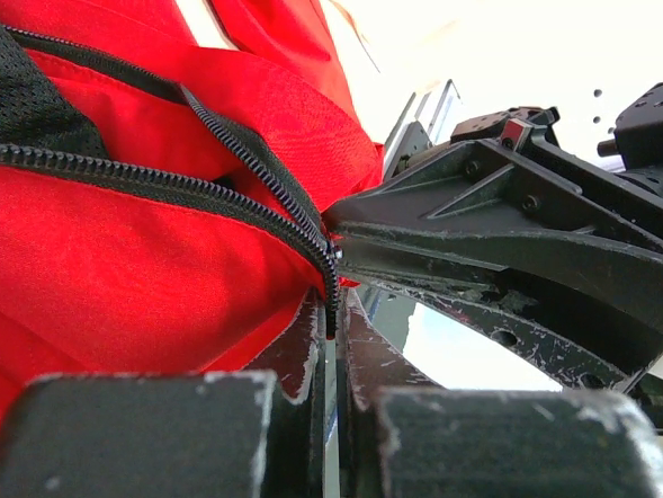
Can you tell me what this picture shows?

A close-up of black grippers at an open black zipper on a bright red fabric item, with a pale, overexposed background.

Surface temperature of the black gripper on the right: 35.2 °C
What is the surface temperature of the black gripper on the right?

35.2 °C

Could you estimate how far the zipper at pixel (135, 174) is from the camera? Roughly is fine. Don't use digits.

thirteen centimetres

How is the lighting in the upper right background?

It is very bright and washed out, close to pure white.

Camera-to-pixel (332, 238) range? Roughly is fine. Don't use digits.

sixteen centimetres

How far is the zipper at pixel (135, 174) to pixel (305, 210)? Roughly is fine. Don't use digits.

five centimetres

Give me the depth of pixel (593, 188). Roughly is fine. Don't use digits.

sixteen centimetres

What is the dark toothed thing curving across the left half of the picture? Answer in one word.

Zipper

